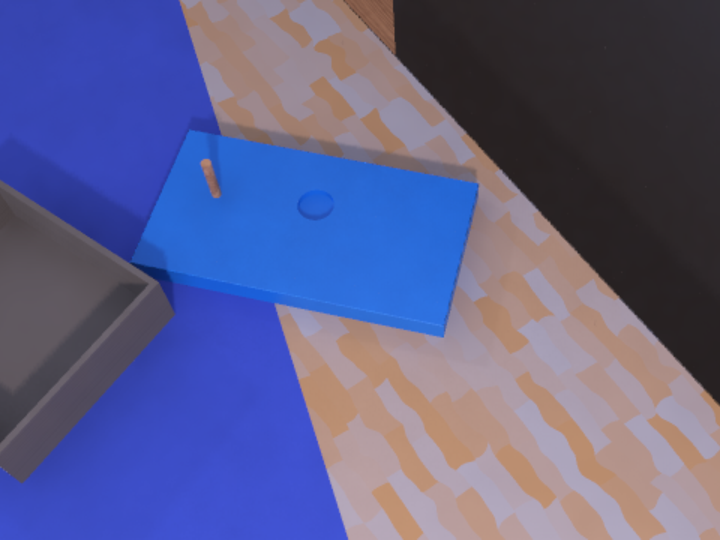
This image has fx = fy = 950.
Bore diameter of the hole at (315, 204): 2.5 centimetres
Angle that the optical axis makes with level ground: 60 degrees
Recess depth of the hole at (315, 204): 0.5 centimetres
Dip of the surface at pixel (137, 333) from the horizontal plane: 90 degrees
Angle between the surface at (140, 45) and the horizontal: 0 degrees
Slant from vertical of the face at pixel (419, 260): 90 degrees
